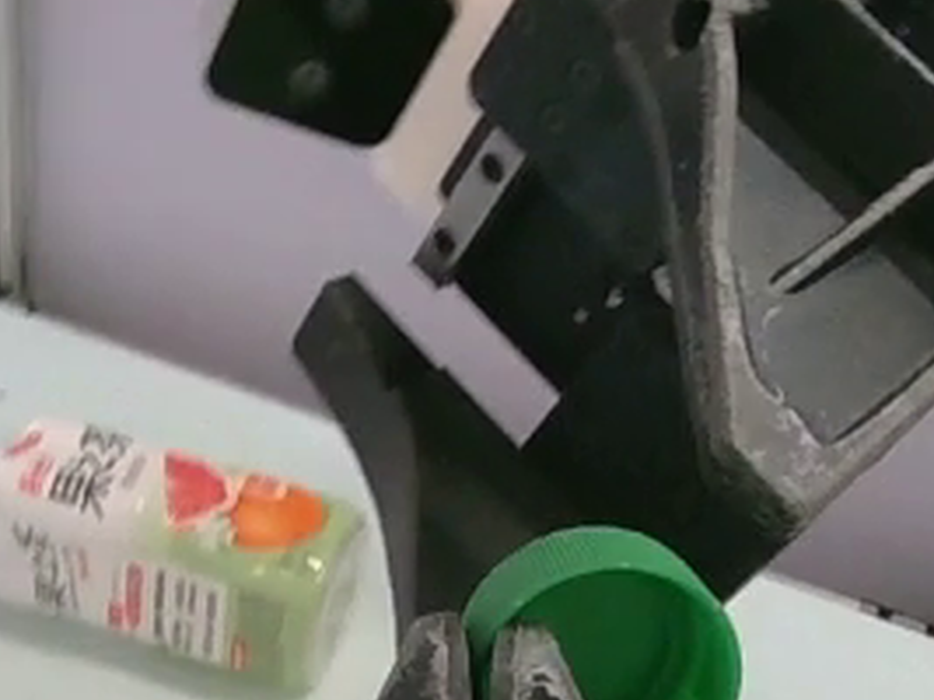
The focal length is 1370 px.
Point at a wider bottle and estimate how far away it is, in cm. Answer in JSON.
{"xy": [222, 565], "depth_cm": 60.6}
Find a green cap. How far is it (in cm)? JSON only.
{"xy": [648, 642], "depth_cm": 15.1}
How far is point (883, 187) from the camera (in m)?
0.202
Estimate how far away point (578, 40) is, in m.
0.231
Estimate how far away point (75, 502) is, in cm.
61.5
